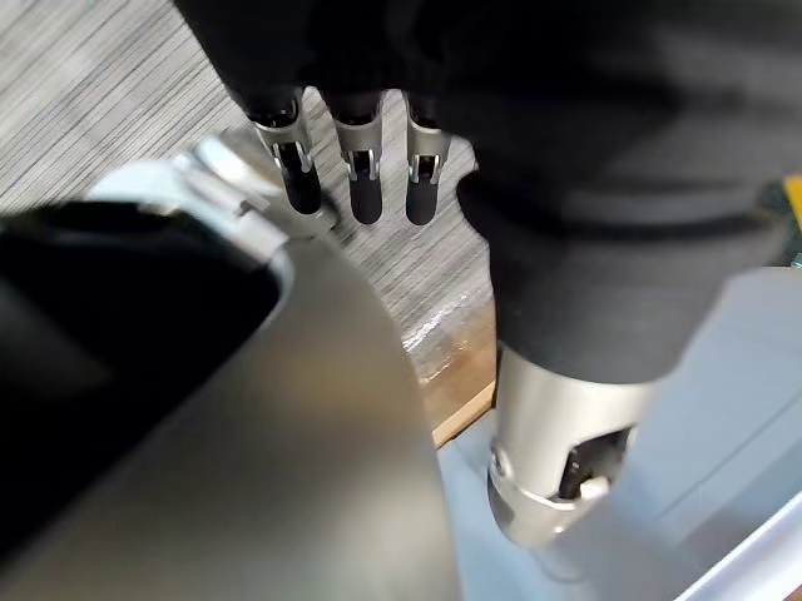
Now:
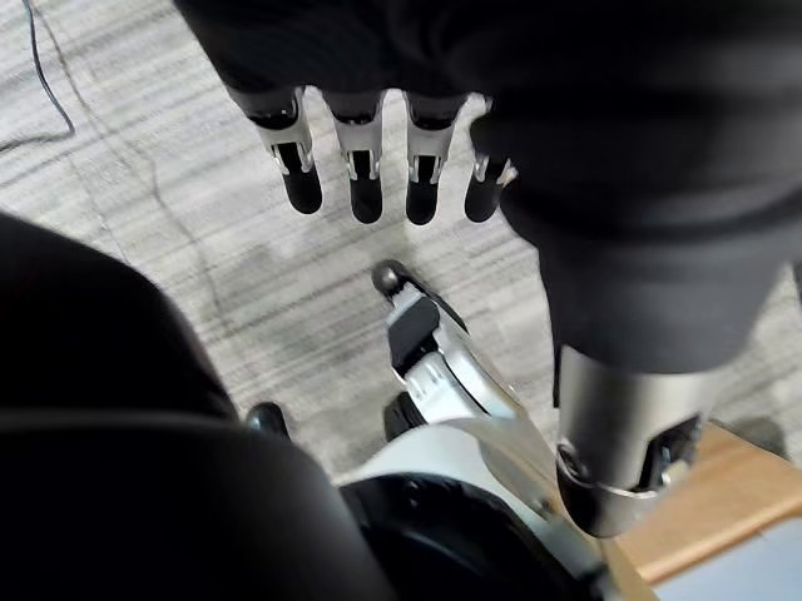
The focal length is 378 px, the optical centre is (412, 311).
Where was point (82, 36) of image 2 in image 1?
out of view
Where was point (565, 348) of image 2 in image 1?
on the gripper
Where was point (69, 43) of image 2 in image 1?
out of view
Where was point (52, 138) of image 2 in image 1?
out of view
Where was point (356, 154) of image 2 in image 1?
on the gripper
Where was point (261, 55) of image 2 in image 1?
on the gripper
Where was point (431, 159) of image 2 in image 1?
on the gripper
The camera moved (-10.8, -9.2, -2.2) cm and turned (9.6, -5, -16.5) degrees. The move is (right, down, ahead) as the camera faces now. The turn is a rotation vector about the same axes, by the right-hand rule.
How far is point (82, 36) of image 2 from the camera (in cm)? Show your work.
Match in image 1: out of view, so can't triangulate
Depth by eye ~ 57.7 cm
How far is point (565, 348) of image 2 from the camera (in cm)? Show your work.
Match in image 1: it moves with the camera, so can't triangulate
Depth by eye ~ 9.3 cm
